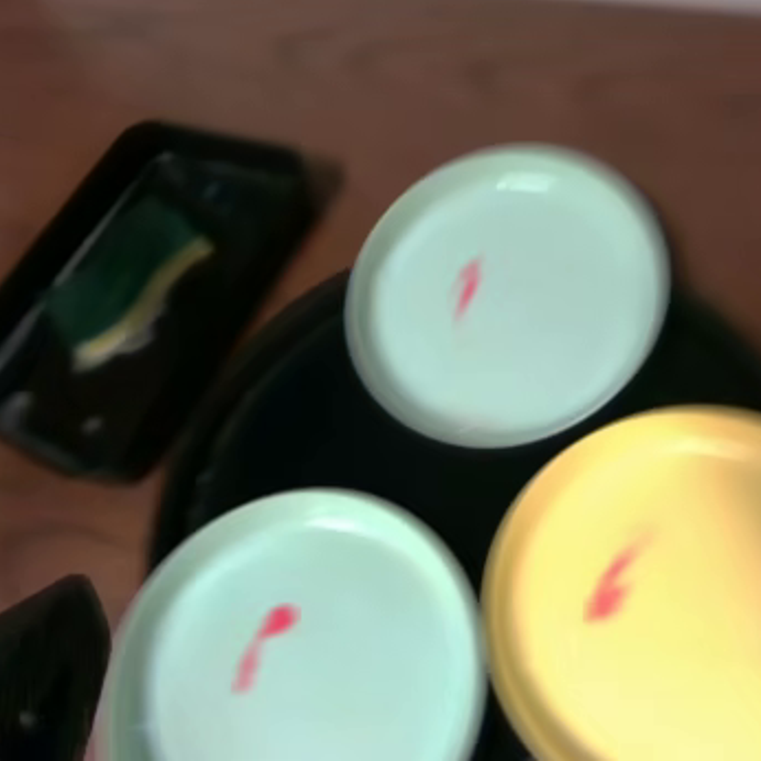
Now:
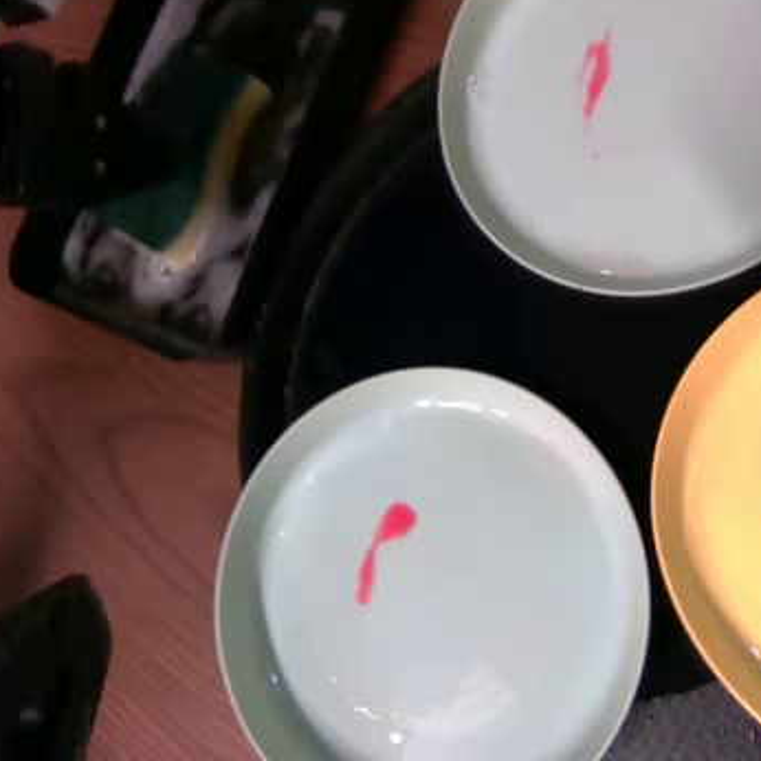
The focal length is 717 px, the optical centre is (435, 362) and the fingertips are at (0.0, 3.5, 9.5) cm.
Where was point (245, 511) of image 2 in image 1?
[145, 604]
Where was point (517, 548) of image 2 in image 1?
[379, 646]
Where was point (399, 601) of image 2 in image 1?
[274, 691]
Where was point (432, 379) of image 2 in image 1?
[322, 500]
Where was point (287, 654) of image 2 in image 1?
[166, 734]
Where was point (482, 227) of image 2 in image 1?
[370, 390]
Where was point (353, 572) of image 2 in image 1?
[235, 664]
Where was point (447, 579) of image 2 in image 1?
[318, 671]
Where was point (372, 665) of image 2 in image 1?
[244, 747]
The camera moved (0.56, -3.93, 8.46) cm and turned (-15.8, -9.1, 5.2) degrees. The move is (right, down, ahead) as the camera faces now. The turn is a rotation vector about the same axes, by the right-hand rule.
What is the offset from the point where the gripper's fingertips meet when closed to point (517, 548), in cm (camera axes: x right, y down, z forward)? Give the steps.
Same point in image 1: (379, 646)
Lens distortion: small
With the camera's turn undone = (379, 646) rotated by (15.8, 9.1, -5.2) degrees = (509, 434)
Shift in y = 434 - 548 = -114 px
Pixels from centre = 434 - 362 = 72 px
Depth = (focal length * move down - pixels from centre * move ahead) / shift = (717 * (-3.93) - 72 * 8.46) / (-114) = (-2817.81 - 609.12) / (-114) = -3426.93 / (-114) = 30.1 cm
Right of the camera = (x - centre x) * depth / focal length = (517 - 435) * 30.1 / 717 = 3.4 cm
Down from the camera = (y - centre y) * depth / focal length = (548 - 362) * 30.1 / 717 = 7.8 cm
From the fingertips = (right, down, depth) - fingertips = (3.4, 7.8, 30.1) - (0.0, 3.5, 9.5) = (3.4, 4.3, 20.6) cm
Between the fingers? no
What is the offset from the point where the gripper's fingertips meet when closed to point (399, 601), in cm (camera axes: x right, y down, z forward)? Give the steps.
Same point in image 1: (274, 691)
Lens distortion: small
With the camera's turn undone = (274, 691) rotated by (15.8, 9.1, -5.2) degrees = (418, 476)
Shift in y = 476 - 601 = -125 px
Pixels from centre = 476 - 362 = 114 px
Depth = (focal length * move down - pixels from centre * move ahead) / shift = (717 * (-3.93) - 114 * 8.46) / (-125) = (-2817.81 - 964.44) / (-125) = -3782.25 / (-125) = 30.3 cm
Right of the camera = (x - centre x) * depth / focal length = (399 - 435) * 30.3 / 717 = -1.5 cm
Down from the camera = (y - centre y) * depth / focal length = (601 - 362) * 30.3 / 717 = 10.1 cm
From the fingertips = (right, down, depth) - fingertips = (-1.5, 10.1, 30.3) - (0.0, 3.5, 9.5) = (-1.5, 6.6, 20.8) cm
Between the fingers? no
